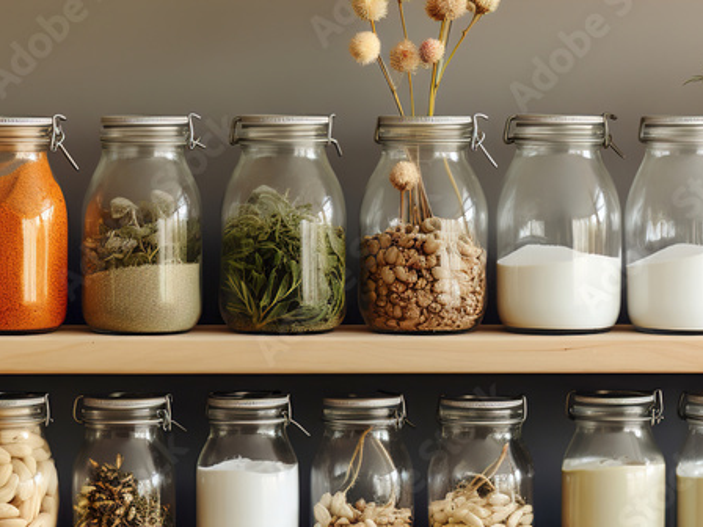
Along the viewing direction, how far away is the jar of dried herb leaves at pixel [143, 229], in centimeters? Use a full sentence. The camera is separated from the jar of dried herb leaves at pixel [143, 229] by 130.9 cm.
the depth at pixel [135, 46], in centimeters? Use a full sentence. The range from the camera to pixel [135, 46] is 143.2 cm.
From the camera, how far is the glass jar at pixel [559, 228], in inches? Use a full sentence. The range from the camera to the glass jar at pixel [559, 228] is 52.4 in.
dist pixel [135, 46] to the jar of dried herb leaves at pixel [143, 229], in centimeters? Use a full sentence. The direct distance between pixel [135, 46] and the jar of dried herb leaves at pixel [143, 229] works out to 21.0 cm.
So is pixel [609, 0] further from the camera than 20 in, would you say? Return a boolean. true
